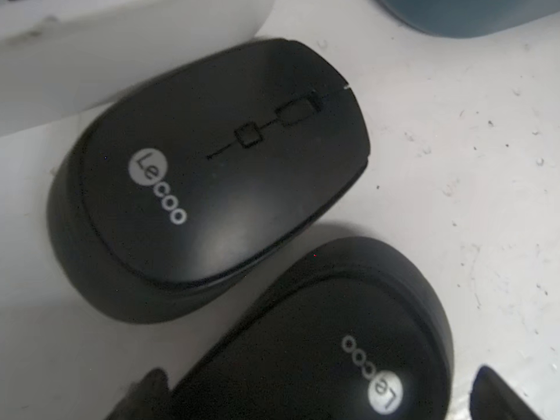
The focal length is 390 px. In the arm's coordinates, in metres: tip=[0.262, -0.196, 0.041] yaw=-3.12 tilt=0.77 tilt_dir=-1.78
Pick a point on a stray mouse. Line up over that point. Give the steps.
Stray mouse: pixel (311, 407)
Spot straight below the gripper: (316, 382)
Gap right in the image ~ -0.001 m
Gap up in the image ~ -0.005 m
Image right, in the arm's axes = (cos(yaw), sin(yaw)) = (cos(-3.12), sin(-3.12)) = (-1.000, -0.022)
Image up, in the arm's axes = (-sin(yaw), cos(yaw)) = (0.022, -1.000)
Move = gap right * image right + gap up * image up = -0.001 * (-1.000, -0.022) + (-0.005) * (0.022, -1.000) = (0.001, 0.005) m
Goal = tip + move = (0.262, -0.196) + (0.001, 0.005) = (0.263, -0.191) m
Length of the move = sqrt(0.001**2 + 0.005**2) = 0.005 m
Lined up to begin with (within 0.02 m)? 0.005 < 0.02, so yes
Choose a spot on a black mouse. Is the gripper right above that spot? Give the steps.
Black mouse: pixel (230, 150)
Spot straight below the gripper: (316, 382)
Gap right in the image ~ -0.024 m
Gap up in the image ~ 0.055 m
Image right, in the arm's axes = (cos(yaw), sin(yaw)) = (cos(-3.12), sin(-3.12)) = (-1.000, -0.022)
Image up, in the arm's axes = (-sin(yaw), cos(yaw)) = (0.022, -1.000)
Move = gap right * image right + gap up * image up = -0.024 * (-1.000, -0.022) + 0.055 * (0.022, -1.000) = (0.025, -0.054) m
Goal = tip + move = (0.262, -0.196) + (0.025, -0.054) = (0.287, -0.250) m
Length of the move = sqrt(0.025**2 + (-0.054)**2) = 0.060 m
Lined up (within 0.02 m)? 0.060 >= 0.02, so no
